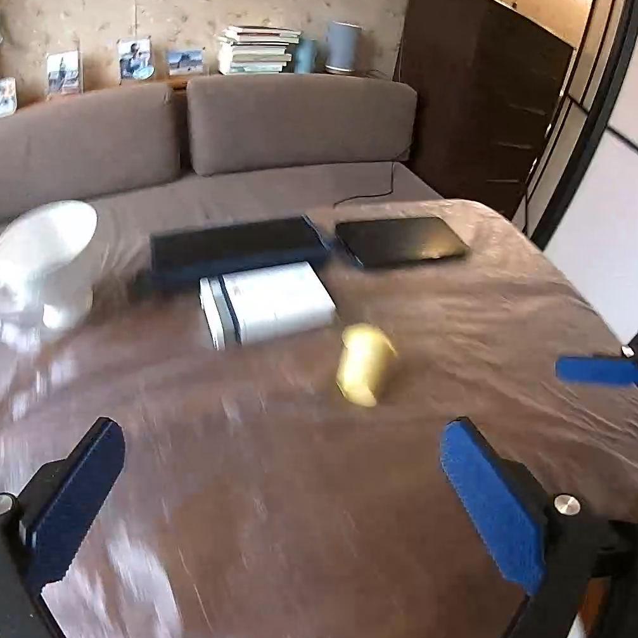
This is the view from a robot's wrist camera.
- Before I pick it up, is the small yellow cup at 366,358 wider than 7.6 cm?
- No.
- In this picture, how far from the camera is the white teacup at 63,237? In centimetres, please. Reply in plain English.
- Its depth is about 23.8 cm.
- In the real world, how long is the small yellow cup at 366,358? In centimetres, please. Reply in plain English.
- My estimate is 4.9 cm.
- Please give distance of the small yellow cup at 366,358 from the white teacup at 63,237. In centimetres, please. Reply in plain English.
- The distance is about 22.0 cm.
- How far is the small yellow cup at 366,358 from me, looking through this camera? In centimetres, please. Reply in plain English.
- Roughly 22.9 cm.
